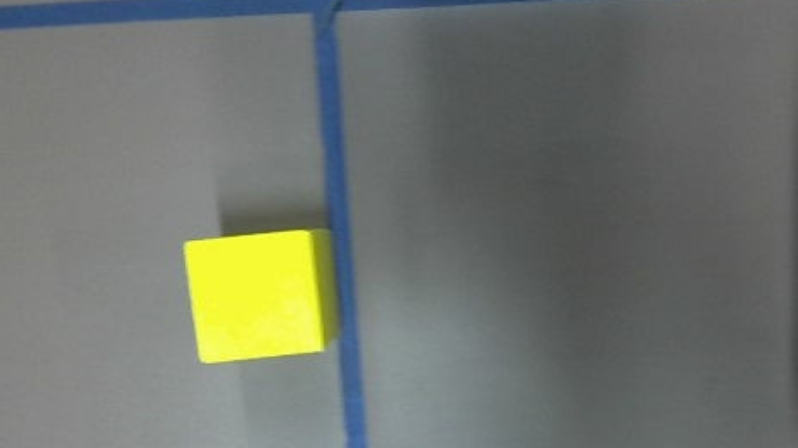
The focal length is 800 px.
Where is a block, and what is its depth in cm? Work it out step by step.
Pixel: (260, 288)
Edge pixels: (191, 302), (335, 288)
Size in the image = sqrt((335 - 191)^2 + (302 - 288)^2) = 145 px
Actual size: about 6.0 cm
Depth = focal length * actual size / size in the image = 800 * 6.0 / 145 = 33.1 cm
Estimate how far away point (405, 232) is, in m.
0.371
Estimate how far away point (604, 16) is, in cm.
36.4
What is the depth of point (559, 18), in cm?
36.3
